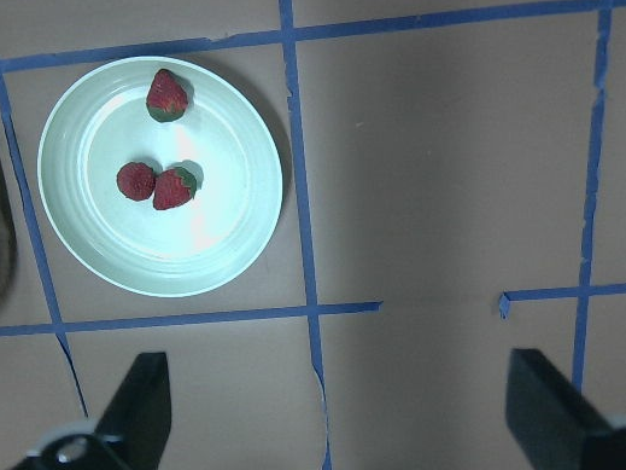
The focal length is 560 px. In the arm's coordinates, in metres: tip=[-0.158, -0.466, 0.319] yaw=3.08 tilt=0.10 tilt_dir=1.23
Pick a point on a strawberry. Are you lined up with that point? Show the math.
Strawberry: pixel (168, 98)
Spot straight below the gripper: (329, 158)
Error right in the picture: about -0.119 m
Error up in the picture: about 0.053 m
Picture right, in the arm's axes = (cos(yaw), sin(yaw)) = (cos(3.08), sin(3.08)) = (-0.998, 0.062)
Picture up, in the arm's axes = (-sin(yaw), cos(yaw)) = (-0.062, -0.998)
Move = error right * picture right + error up * picture up = -0.119 * (-0.998, 0.062) + 0.053 * (-0.062, -0.998) = (0.115, -0.060) m
New position = tip + move = (-0.158, -0.466) + (0.115, -0.060) = (-0.043, -0.526) m
Distance to move = sqrt(0.115^2 + (-0.060)^2) = 0.130 m
Lined up (within 0.02 m)? 0.130 >= 0.02, so no
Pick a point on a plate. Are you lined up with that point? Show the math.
Plate: pixel (183, 251)
Spot straight below the gripper: (329, 158)
Error right in the picture: about -0.125 m
Error up in the picture: about -0.079 m
Picture right, in the arm's axes = (cos(yaw), sin(yaw)) = (cos(3.08), sin(3.08)) = (-0.998, 0.062)
Picture up, in the arm's axes = (-sin(yaw), cos(yaw)) = (-0.062, -0.998)
Move = error right * picture right + error up * picture up = -0.125 * (-0.998, 0.062) + (-0.079) * (-0.062, -0.998) = (0.130, 0.071) m
New position = tip + move = (-0.158, -0.466) + (0.130, 0.071) = (-0.028, -0.395) m
Distance to move = sqrt(0.130^2 + 0.071^2) = 0.148 m
Lined up (within 0.02 m)? 0.148 >= 0.02, so no
